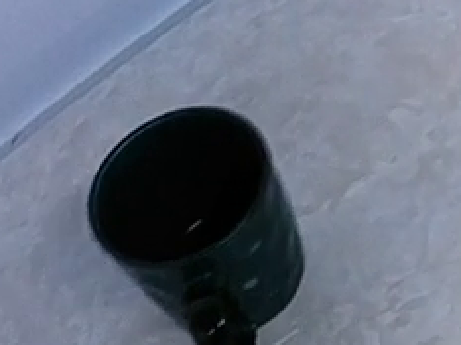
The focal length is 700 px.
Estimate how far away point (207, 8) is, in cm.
52.8
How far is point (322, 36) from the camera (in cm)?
47.7
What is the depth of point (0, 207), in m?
0.449
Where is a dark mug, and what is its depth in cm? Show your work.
Position in the image: (190, 209)
Edges: (131, 135), (285, 304)
Size in the image = √((285 - 131)² + (304 - 135)²) = 229 px
True size ≈ 11.2 cm
Distance from the camera = focal length · true size / size in the image = 700 · 11.2 / 229 = 34.2 cm
